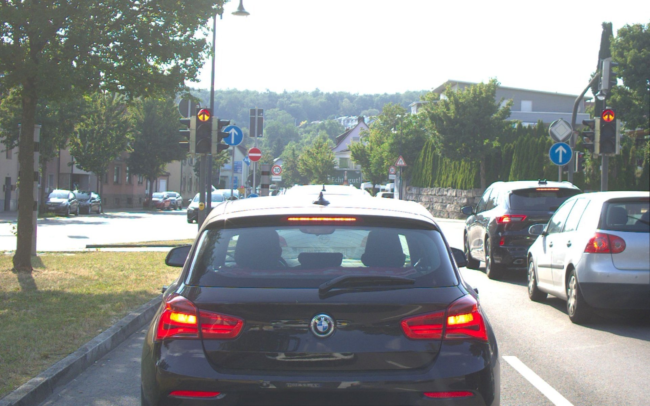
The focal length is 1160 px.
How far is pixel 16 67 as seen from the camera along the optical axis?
1643 centimetres

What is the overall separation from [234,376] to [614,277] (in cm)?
786

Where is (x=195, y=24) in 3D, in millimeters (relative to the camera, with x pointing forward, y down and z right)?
(18082, -2696, -1990)

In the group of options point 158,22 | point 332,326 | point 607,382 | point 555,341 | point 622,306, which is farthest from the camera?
point 158,22

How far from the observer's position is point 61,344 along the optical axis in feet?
32.3

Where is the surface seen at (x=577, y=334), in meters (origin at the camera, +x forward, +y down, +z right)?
(12.15, 1.41, 2.66)

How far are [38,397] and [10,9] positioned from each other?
9675 mm

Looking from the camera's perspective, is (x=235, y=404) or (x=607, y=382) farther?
(x=607, y=382)

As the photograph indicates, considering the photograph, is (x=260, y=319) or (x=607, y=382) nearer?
(x=260, y=319)

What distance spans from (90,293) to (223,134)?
14.7 m

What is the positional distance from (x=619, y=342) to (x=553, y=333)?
2.61 feet

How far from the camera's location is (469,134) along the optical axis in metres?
61.6

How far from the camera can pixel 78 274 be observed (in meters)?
18.3

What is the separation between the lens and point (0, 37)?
17534mm

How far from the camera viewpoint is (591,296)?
40.9 feet

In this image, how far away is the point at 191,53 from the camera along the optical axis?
16.6 metres

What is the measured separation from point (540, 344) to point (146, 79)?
8314mm

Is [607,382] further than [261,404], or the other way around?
[607,382]

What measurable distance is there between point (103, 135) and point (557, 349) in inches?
2669

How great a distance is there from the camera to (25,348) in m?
9.56

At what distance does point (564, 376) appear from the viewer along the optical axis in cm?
934

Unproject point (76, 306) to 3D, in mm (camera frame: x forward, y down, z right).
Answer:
(13155, 1217, -2800)

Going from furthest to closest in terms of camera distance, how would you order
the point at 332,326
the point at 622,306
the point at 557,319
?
1. the point at 557,319
2. the point at 622,306
3. the point at 332,326
